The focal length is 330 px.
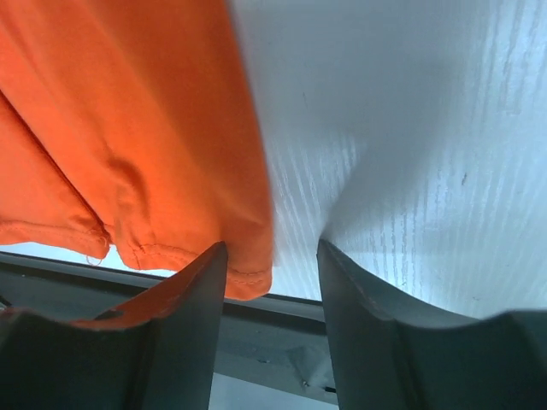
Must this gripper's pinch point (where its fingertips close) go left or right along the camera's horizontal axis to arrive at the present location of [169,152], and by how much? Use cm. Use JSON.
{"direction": "left", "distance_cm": 4.0}

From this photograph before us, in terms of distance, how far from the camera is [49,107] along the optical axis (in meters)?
0.137

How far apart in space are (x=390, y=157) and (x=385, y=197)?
0.061 ft

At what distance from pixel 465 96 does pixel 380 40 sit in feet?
0.097

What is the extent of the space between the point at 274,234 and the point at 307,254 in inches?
0.79

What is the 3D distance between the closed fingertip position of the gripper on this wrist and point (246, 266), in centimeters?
2.3

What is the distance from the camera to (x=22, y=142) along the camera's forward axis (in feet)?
0.512

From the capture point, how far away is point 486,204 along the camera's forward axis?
118 mm

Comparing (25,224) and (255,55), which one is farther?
(25,224)

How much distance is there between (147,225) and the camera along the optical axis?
0.165m

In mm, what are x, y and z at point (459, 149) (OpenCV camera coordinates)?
(60, -19, 107)

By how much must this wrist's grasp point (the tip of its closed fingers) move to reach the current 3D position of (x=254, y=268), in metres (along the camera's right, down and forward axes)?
(-0.009, 0.013, 0.018)

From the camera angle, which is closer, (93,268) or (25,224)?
(25,224)

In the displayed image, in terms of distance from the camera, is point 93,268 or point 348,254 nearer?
point 348,254

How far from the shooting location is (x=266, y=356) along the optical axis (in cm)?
26.5

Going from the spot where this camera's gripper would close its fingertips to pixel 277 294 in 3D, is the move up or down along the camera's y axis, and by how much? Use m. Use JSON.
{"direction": "down", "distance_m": 0.035}

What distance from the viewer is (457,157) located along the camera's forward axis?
109 mm

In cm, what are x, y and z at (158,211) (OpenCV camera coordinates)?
(-5.5, 0.2, 15.7)

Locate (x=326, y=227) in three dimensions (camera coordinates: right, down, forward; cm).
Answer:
(2.3, 0.9, 14.9)

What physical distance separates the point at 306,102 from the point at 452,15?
0.046 meters

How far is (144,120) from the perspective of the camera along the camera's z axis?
12.6cm

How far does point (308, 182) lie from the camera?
134mm

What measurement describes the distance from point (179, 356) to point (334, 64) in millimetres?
90

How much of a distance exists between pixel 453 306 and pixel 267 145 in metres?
0.119

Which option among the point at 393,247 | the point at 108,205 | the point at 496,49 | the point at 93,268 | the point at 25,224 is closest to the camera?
the point at 496,49

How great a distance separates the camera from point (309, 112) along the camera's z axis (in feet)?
0.370

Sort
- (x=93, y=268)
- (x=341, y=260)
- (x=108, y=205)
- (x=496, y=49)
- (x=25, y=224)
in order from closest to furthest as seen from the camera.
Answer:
(x=496, y=49)
(x=341, y=260)
(x=108, y=205)
(x=25, y=224)
(x=93, y=268)
